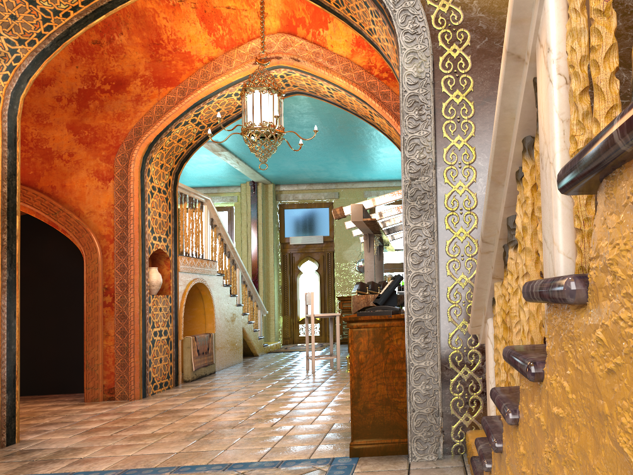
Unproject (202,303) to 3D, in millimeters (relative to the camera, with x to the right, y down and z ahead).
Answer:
(-1918, 1184, 10095)

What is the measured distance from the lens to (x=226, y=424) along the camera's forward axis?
17.9 feet

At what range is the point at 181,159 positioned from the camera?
8.84 metres

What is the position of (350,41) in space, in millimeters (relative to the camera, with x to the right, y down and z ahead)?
(428, -2587, 7417)

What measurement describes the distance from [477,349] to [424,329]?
1.43 ft

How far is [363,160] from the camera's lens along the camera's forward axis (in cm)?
1290

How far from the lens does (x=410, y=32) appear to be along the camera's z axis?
13.1 ft

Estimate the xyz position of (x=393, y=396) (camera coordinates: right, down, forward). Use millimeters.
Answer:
(572, 1176, 3891)

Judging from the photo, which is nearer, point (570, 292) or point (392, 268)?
point (570, 292)

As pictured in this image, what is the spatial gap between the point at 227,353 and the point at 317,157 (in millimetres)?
4771

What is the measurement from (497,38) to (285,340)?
40.5 ft

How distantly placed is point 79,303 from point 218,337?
7.77ft

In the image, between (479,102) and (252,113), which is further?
(252,113)

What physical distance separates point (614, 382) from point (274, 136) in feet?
19.8

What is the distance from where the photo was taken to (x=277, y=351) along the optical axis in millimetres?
13171

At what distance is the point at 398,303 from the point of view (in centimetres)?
1228

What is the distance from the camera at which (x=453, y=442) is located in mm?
3686

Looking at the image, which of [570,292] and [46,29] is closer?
[570,292]

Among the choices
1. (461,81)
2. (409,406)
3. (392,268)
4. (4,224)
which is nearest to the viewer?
(409,406)

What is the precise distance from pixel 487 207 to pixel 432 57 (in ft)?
7.34

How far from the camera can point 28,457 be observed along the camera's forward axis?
4912 millimetres

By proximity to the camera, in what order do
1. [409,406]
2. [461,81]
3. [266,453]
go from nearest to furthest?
[409,406]
[461,81]
[266,453]

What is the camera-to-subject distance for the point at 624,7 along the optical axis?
12.4 feet
